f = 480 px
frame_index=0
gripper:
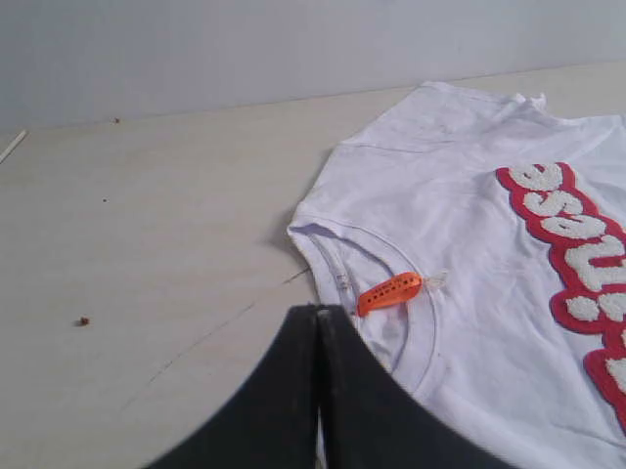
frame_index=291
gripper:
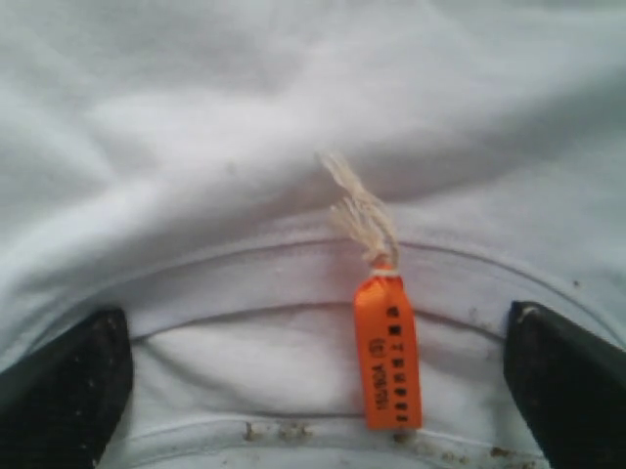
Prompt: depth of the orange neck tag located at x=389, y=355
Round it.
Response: 11 cm

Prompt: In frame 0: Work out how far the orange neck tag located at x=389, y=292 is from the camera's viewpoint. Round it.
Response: 34 cm

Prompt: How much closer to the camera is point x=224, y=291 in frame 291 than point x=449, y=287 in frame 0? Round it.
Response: 24 cm

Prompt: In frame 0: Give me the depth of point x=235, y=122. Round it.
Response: 63 cm

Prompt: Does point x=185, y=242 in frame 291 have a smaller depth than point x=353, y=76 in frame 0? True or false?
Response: true

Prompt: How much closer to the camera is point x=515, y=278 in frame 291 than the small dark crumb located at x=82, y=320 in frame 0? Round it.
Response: 24 cm

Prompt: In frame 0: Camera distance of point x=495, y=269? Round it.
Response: 37 cm

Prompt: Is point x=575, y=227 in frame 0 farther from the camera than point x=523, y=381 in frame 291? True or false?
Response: true

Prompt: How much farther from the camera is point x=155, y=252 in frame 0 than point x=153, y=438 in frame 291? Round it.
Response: 30 cm

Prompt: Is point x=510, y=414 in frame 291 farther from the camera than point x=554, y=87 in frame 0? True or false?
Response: false

